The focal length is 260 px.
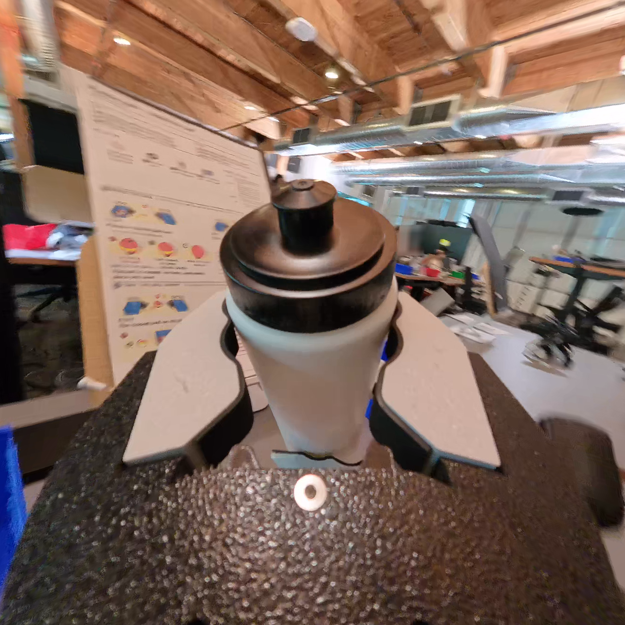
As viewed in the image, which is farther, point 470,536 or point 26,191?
point 26,191

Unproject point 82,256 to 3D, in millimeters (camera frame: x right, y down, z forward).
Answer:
(-265, -64, 302)

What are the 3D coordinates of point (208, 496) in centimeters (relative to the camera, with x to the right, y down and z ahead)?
(-1.9, 3.4, 4.8)

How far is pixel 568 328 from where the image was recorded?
109.7 centimetres

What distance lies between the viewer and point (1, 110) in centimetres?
280.1

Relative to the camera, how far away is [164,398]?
7.1 centimetres

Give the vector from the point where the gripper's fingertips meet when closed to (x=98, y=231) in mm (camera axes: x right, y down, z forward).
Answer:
(-256, -86, 171)

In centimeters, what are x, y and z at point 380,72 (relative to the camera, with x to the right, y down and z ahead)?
(92.3, -328.6, 358.4)

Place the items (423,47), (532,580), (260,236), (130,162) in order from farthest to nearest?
(423,47), (130,162), (260,236), (532,580)

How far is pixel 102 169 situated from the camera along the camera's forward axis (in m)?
0.333

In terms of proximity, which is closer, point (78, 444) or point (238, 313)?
point (78, 444)

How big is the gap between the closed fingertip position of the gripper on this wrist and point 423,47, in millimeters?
4771

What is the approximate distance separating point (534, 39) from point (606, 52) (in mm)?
710

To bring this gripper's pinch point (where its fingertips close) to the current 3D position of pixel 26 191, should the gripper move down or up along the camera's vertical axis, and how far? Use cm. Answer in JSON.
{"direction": "up", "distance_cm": 47.8}

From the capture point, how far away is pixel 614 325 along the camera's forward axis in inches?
113.61

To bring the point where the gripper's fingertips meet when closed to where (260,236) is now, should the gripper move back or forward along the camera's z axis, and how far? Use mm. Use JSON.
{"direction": "back", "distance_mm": 54}

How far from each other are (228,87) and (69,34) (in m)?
2.280

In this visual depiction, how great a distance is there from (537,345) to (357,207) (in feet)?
4.572

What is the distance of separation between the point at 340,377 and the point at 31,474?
44.8 centimetres

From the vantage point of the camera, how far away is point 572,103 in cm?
256.8

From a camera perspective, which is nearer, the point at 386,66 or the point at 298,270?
the point at 298,270

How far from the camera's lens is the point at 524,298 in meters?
4.448

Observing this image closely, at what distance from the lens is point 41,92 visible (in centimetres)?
395.6

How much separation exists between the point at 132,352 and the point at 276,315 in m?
0.315

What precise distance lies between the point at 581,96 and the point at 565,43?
900 millimetres

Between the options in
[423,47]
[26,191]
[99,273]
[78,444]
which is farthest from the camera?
[423,47]

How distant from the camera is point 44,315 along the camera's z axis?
1.979 m
